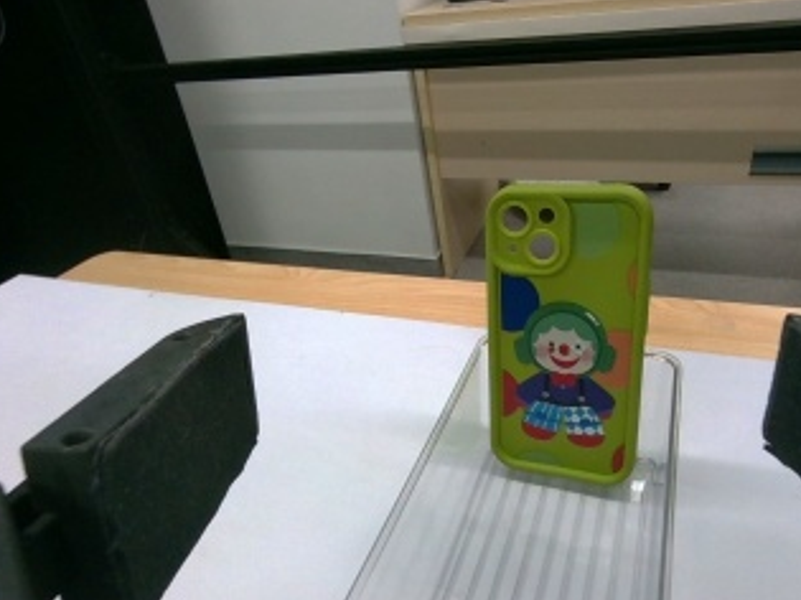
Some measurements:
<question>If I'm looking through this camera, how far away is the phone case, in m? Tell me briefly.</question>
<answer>0.249 meters, roughly.</answer>
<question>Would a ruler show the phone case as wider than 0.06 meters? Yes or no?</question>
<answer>Yes.</answer>
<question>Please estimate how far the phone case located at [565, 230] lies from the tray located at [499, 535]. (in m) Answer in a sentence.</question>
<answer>It comes to 0.153 meters.</answer>
